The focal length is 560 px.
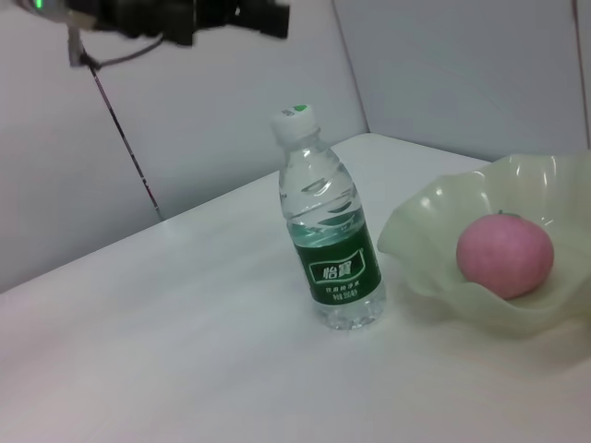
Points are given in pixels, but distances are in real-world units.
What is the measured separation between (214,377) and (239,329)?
59 millimetres

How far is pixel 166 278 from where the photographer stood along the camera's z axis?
638mm

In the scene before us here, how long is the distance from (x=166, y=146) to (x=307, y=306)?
437 millimetres

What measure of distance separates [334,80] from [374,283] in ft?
1.680

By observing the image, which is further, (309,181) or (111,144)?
(111,144)

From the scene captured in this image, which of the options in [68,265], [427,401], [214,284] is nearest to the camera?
[427,401]

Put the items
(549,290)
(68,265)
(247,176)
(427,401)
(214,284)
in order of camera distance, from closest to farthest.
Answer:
(427,401) → (549,290) → (214,284) → (68,265) → (247,176)

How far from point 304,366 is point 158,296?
237 mm

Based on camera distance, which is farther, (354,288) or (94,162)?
(94,162)

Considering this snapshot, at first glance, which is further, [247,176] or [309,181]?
[247,176]

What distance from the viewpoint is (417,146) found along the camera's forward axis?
77.9 cm

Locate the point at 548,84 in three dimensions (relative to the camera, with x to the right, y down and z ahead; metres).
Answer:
(0.235, -0.132, 0.539)

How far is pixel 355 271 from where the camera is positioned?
16.58 inches

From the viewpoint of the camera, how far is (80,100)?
0.771 metres

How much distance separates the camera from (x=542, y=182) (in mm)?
494

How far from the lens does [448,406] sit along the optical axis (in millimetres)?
351

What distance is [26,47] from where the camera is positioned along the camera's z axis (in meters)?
0.725

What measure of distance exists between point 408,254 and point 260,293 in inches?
6.55

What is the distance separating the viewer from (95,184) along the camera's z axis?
2.652ft

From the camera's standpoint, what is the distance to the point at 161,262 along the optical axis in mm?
680

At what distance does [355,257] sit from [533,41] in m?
0.287

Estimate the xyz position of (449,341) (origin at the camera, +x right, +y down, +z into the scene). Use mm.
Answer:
(106, 85, 403)

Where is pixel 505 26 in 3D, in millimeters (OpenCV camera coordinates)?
(199, -192, 552)
